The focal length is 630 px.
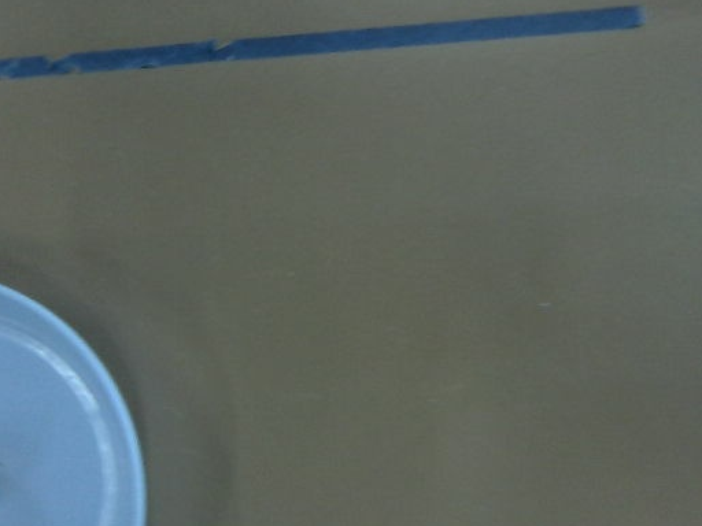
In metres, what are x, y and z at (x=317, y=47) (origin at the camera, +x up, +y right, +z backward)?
(0.101, -0.016, -0.293)

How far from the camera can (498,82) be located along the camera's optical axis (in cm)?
28.5

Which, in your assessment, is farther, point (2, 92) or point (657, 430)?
point (2, 92)

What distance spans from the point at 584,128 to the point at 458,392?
13.2 centimetres

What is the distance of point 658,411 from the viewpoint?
27.7cm

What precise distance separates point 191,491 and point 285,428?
0.169 ft

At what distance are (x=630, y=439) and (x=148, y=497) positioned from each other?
0.712 ft

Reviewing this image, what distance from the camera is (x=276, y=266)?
11.53 inches

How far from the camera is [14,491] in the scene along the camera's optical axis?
29.8 cm

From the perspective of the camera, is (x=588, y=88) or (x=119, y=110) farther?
(x=119, y=110)

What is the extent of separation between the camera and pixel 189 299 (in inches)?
11.62

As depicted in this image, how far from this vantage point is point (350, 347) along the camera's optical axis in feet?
0.95

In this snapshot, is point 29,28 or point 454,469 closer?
point 454,469

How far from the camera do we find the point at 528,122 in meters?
0.28

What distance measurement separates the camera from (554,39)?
11.14 inches

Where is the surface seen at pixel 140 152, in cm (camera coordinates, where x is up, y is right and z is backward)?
(5.2, -9.9, -30.0)

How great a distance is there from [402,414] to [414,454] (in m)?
0.02

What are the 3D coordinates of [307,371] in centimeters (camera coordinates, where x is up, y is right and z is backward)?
(-5.0, -2.0, -29.0)

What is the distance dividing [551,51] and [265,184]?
144 mm

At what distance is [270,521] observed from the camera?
0.949 ft

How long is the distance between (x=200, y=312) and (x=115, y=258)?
0.159ft
